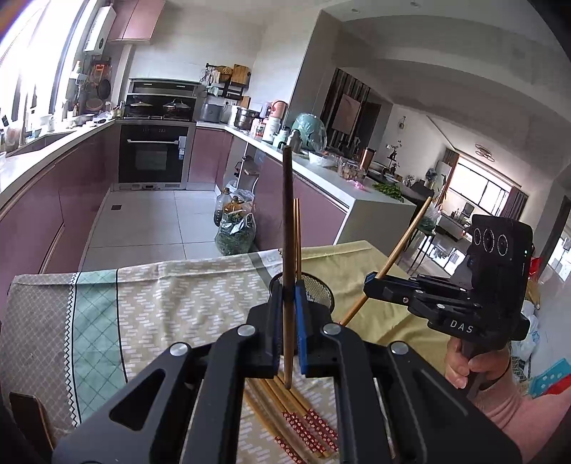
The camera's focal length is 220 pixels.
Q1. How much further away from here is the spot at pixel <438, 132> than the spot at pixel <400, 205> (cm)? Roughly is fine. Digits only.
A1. 400

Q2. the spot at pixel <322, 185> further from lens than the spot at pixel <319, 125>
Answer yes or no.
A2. No

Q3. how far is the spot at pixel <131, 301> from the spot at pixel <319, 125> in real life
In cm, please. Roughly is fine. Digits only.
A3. 178

